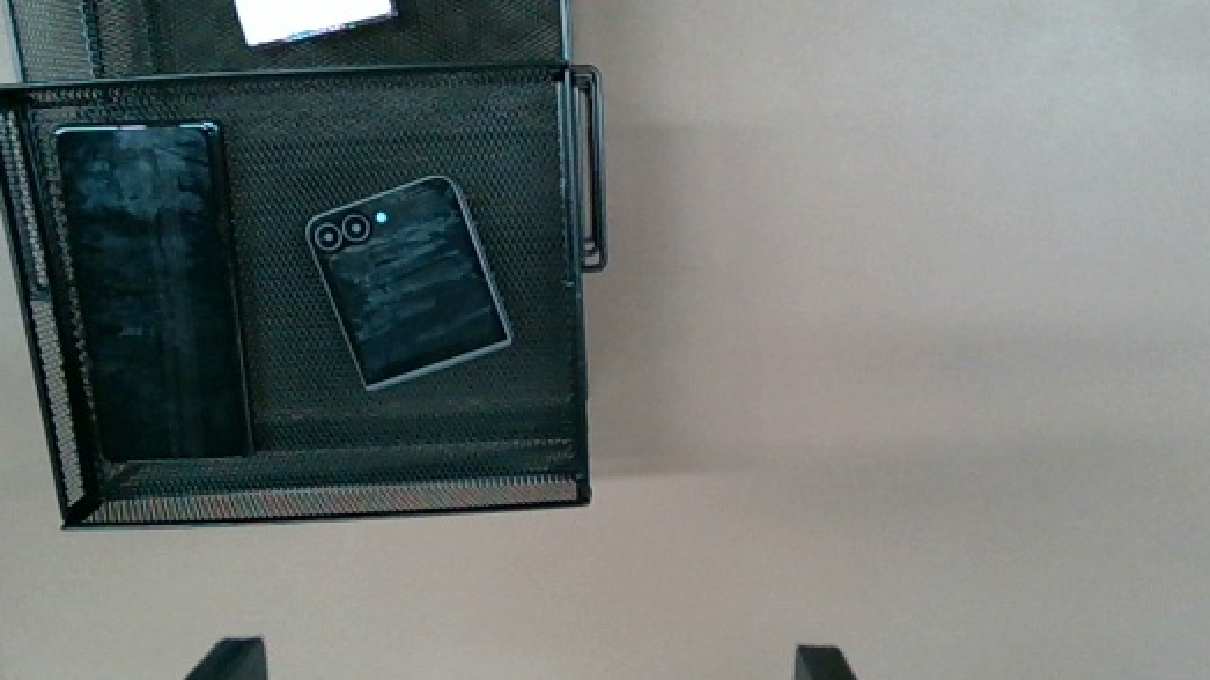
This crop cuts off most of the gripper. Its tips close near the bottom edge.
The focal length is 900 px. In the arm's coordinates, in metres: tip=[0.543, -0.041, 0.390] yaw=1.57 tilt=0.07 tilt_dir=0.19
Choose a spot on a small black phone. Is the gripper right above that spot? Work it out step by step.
Small black phone: at (399, 255)
Going straight down, the gripper lands at: (564, 319)
Gap right in the picture ≈ -0.075 m
Gap up in the picture ≈ 0.052 m
Picture right, in the arm's axes = (cos(yaw), sin(yaw)) = (cos(1.57), sin(1.57)) = (0.001, 1.000)
Picture up, in the arm's axes = (-sin(yaw), cos(yaw)) = (-1.000, 0.001)
Move = gap right × picture right + gap up × picture up = -0.075 × (0.001, 1.000) + 0.052 × (-1.000, 0.001) = (-0.052, -0.075) m
New position = tip + move = (0.543, -0.041) + (-0.052, -0.075) = (0.491, -0.116) m
Length of the move = √((-0.052)² + (-0.075)²) = 0.091 m
Lined up (within 0.02 m)? 0.091 ≥ 0.02, so no
